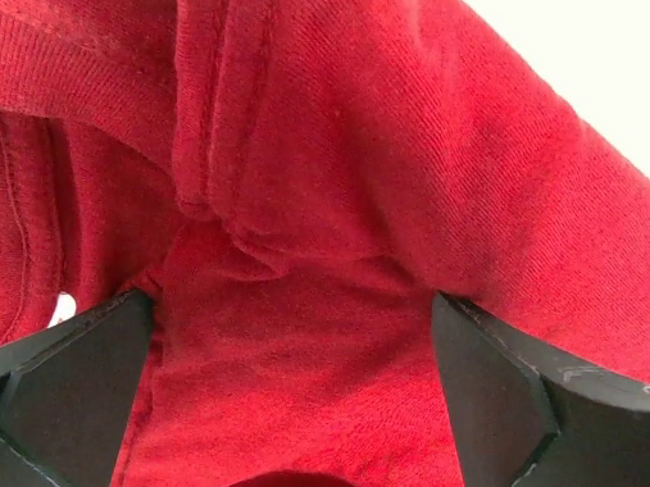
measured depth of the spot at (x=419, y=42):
10 centimetres
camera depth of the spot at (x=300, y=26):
9 centimetres
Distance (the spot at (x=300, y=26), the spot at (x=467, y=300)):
8 centimetres
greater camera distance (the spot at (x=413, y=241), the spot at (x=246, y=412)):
the spot at (x=246, y=412)
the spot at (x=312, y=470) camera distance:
18 centimetres
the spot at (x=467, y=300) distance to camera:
13 centimetres
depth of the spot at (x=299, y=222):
12 centimetres
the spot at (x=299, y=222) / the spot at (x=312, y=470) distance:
10 centimetres
